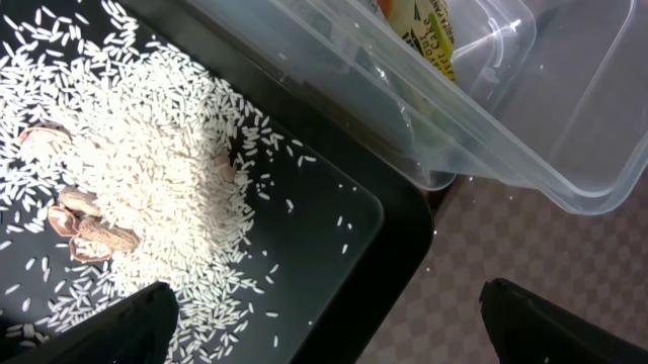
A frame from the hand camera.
**Is the closest approach of the TCP's axis to the black tray at 344,192 within 1 centimeter? Answer yes or no.**
no

**Say whether the green-and-orange wrapper at 430,35 is left of the gripper. Answer yes or no.**
no

**How far ahead, along the approach direction, is the black tray at 344,192 from the gripper fingers in centimeters? Use a full sentence.**
Along the gripper's pointing direction, the black tray at 344,192 lies ahead of the fingertips by 10.7 centimeters.

**What's the image-vertical offset of the green-and-orange wrapper at 430,35 from the gripper's line in the wrist camera in centimeters? Use a full sentence.**
In the eye-in-hand camera, the up/down gap between the gripper's aim and the green-and-orange wrapper at 430,35 is 6.6 centimeters up.

**What's the approach distance from the fingertips to the green-and-orange wrapper at 430,35 in centimeters? Use a full sentence.**
The along-axis distance from the fingertips to the green-and-orange wrapper at 430,35 works out to 12.7 centimeters.

